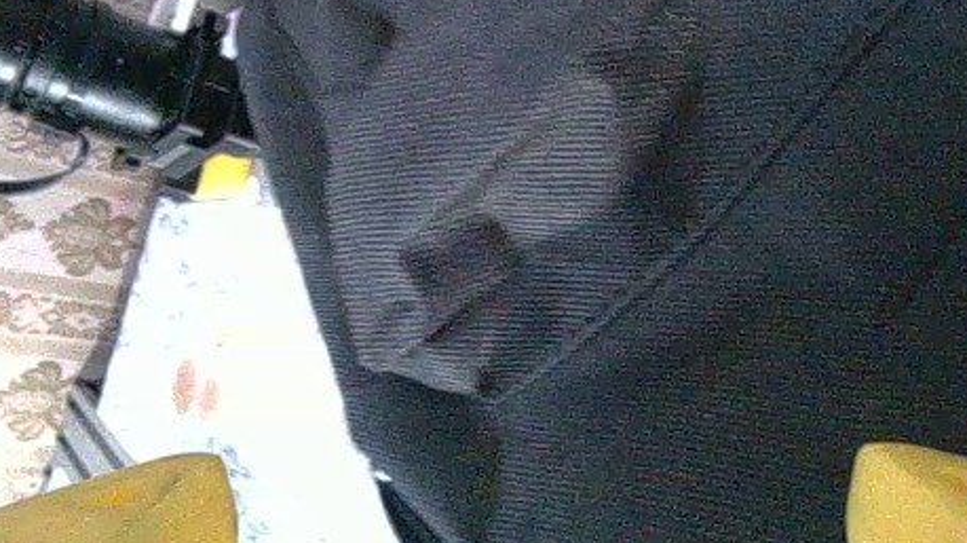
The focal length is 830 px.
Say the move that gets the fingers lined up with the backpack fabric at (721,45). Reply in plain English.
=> 32 millimeters right and 31 millimeters up in the end effector's frame.
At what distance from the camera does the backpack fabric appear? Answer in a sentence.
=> I'd say 143 millimeters.
